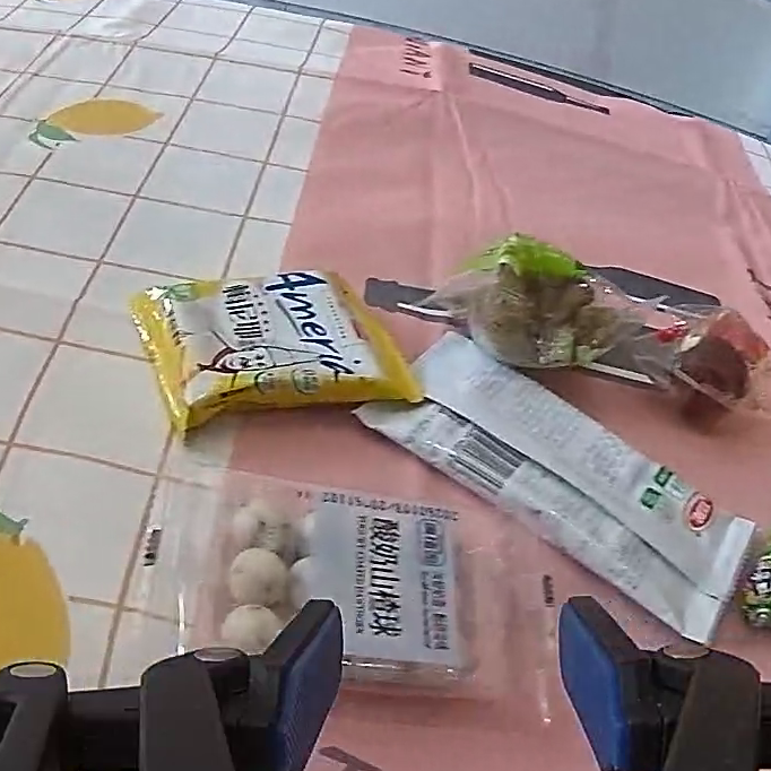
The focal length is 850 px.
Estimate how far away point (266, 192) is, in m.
0.366
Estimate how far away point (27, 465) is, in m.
0.235
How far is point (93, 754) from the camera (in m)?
0.089
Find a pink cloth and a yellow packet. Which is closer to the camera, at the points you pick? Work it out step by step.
Pink cloth: pixel (436, 159), depth ≈ 42.4 cm
Yellow packet: pixel (292, 338), depth ≈ 28.5 cm
Compare the depths: 28.5 < 42.4
Closer: yellow packet
